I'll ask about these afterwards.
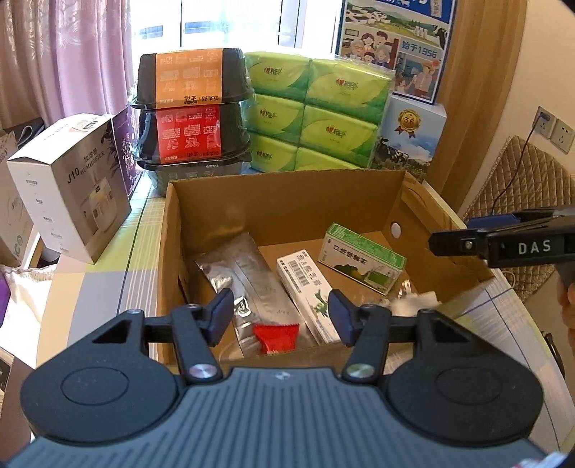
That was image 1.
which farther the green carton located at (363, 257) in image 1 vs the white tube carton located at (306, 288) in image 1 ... the green carton
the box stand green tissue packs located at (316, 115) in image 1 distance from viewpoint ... 0.42 metres
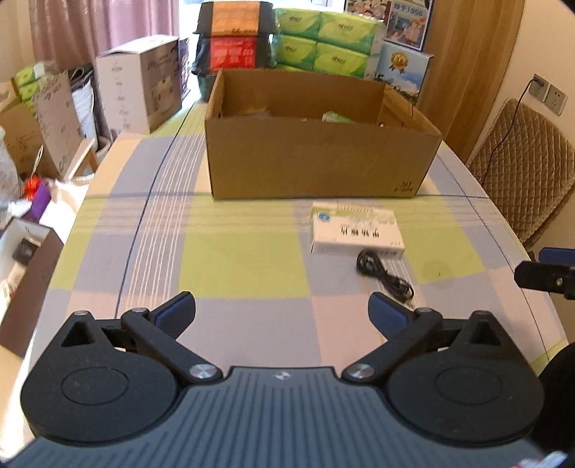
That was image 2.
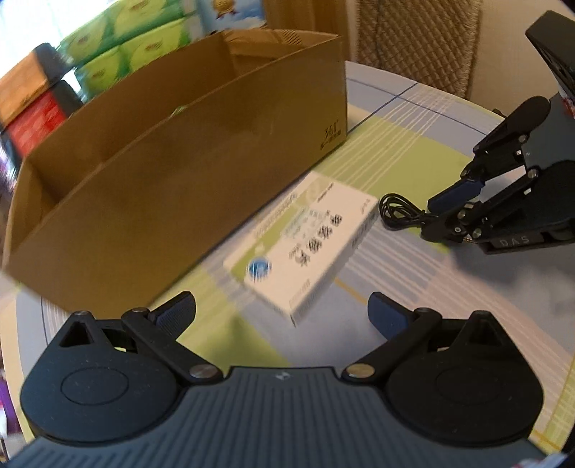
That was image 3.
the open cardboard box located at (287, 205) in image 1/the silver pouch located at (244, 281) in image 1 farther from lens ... the open cardboard box
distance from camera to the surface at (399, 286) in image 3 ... 0.19 metres
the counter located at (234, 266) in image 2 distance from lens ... 0.31 metres
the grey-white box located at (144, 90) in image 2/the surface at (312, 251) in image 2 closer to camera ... the surface at (312, 251) in image 2
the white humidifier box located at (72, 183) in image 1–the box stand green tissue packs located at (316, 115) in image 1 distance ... 0.39 metres
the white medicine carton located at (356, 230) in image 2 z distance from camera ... 0.33 metres
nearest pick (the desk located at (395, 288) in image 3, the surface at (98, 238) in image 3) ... the surface at (98, 238) in image 3
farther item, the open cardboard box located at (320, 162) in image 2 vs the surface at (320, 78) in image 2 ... the surface at (320, 78) in image 2
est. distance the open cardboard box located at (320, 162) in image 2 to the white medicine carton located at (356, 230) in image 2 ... 0.10 metres
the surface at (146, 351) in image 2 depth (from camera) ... 0.07 metres
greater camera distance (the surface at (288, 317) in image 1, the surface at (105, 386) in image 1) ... the surface at (288, 317) in image 1
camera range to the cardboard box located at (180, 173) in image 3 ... 0.17 metres
